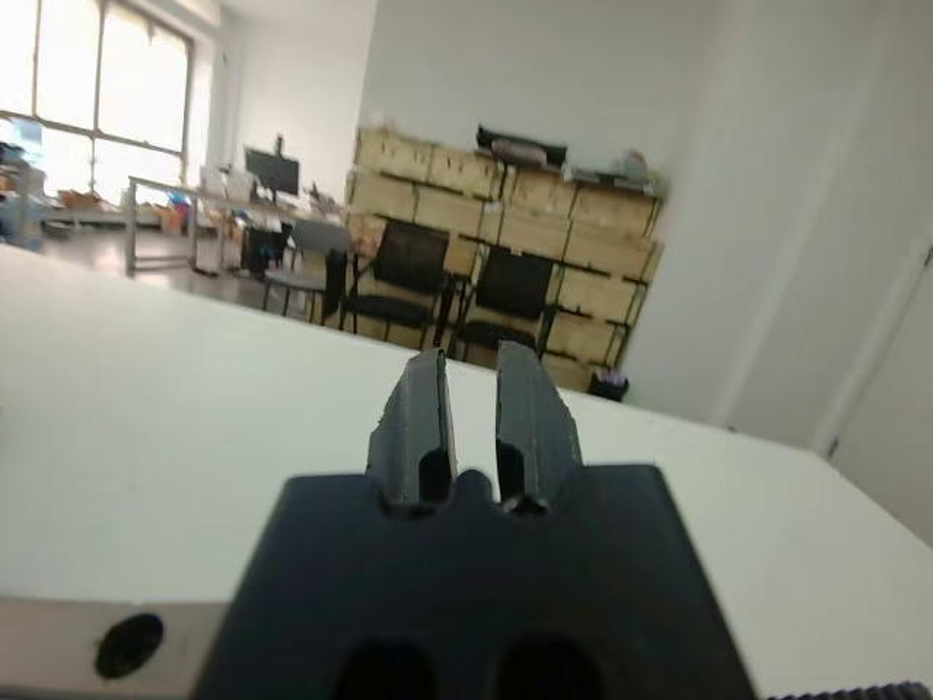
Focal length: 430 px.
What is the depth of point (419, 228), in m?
2.97
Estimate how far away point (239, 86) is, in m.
4.14
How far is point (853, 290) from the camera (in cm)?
242.9
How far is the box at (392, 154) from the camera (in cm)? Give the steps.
Actual span ≈ 28.4 cm
Edge pixels: (389, 172), (397, 134)
Apparent span = √((397 − 389)² + (172 − 134)²) = 39 px
Distance from the camera = focal length × actual span ÷ apparent span = 430 × 28.4 ÷ 39 = 313.1 cm
